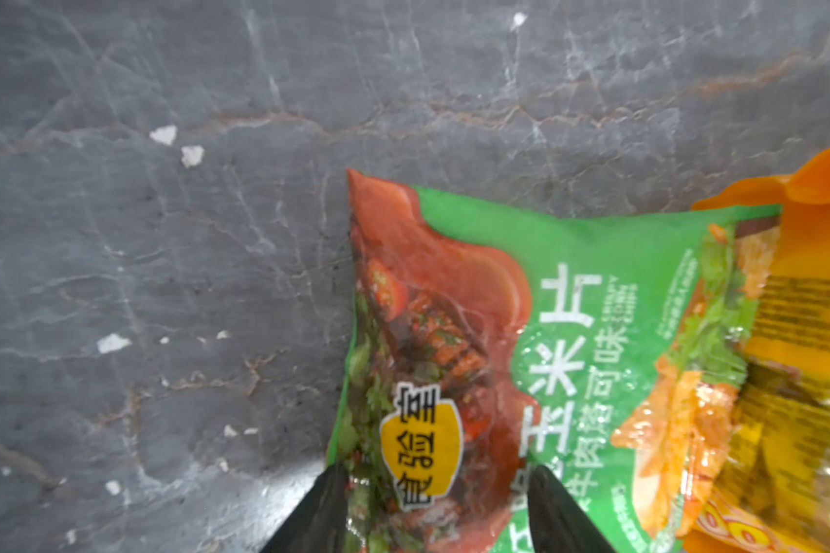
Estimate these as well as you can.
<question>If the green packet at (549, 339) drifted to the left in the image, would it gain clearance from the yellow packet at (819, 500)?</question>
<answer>yes</answer>
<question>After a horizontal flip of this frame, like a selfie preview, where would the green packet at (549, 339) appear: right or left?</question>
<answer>left</answer>
